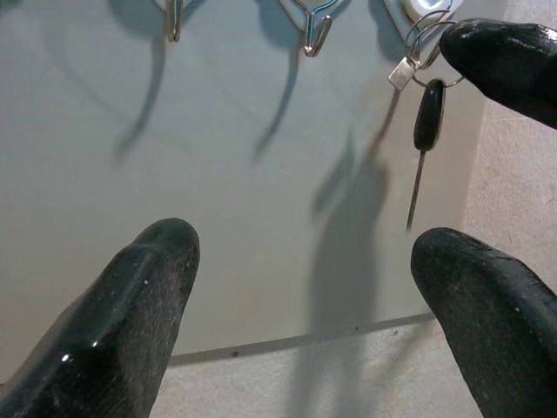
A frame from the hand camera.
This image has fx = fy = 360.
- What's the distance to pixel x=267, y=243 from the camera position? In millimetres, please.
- roughly 207 millimetres
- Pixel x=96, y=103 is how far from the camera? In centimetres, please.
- roughly 16 centimetres
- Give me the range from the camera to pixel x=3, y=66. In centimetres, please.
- roughly 14 centimetres
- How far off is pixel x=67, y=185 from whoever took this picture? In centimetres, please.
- roughly 16 centimetres
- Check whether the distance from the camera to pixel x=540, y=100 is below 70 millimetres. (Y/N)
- N
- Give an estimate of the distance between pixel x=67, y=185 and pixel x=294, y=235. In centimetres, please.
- roughly 12 centimetres
